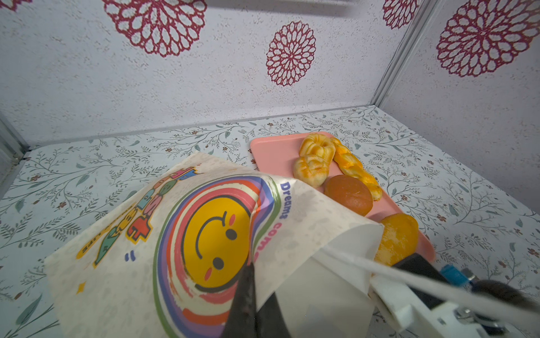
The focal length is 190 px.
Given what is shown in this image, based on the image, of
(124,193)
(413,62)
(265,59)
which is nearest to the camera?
(124,193)

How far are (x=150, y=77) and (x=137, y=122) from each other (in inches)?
5.14

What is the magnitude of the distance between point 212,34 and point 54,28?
0.313m

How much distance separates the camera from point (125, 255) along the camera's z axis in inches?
5.70

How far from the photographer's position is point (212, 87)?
559 mm

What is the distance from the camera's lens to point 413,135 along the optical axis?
2.134 ft

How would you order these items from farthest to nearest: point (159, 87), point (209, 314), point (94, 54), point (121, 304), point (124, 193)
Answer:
point (159, 87), point (94, 54), point (124, 193), point (121, 304), point (209, 314)

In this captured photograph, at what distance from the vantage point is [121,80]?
46.8 centimetres

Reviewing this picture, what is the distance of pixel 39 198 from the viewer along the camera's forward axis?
14.26 inches

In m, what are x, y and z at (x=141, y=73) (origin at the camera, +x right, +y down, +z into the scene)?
(-0.282, -0.219, 0.474)

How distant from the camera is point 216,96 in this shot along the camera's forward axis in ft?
1.900

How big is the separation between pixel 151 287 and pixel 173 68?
1.666ft

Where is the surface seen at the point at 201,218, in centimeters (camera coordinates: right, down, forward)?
(-3.6, 3.2, 12.8)

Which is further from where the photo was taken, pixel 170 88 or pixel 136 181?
pixel 170 88

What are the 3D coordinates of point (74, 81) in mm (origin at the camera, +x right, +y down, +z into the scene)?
(-414, -185, 437)

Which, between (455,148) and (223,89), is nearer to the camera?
(223,89)

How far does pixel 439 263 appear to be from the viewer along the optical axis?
0.348m

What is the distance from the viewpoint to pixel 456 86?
0.603 meters

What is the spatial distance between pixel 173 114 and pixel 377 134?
0.662 meters

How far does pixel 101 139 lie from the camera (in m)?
0.490

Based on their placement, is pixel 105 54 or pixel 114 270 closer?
pixel 114 270

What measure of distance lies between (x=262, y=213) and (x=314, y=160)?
34.8 cm

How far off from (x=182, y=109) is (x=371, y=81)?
0.733m
